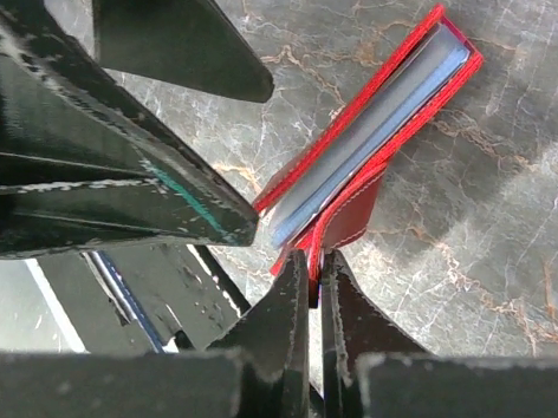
What distance is the covers seen at x=380, y=117 from the camera at?
Answer:
0.165 metres.
Depth ordering question: the point at x=97, y=122 in front of the point at x=125, y=328 relative to the camera?
Answer:
Yep.
How far is the covers seen at x=380, y=117 to the point at x=125, y=328?
Answer:
0.227 metres.
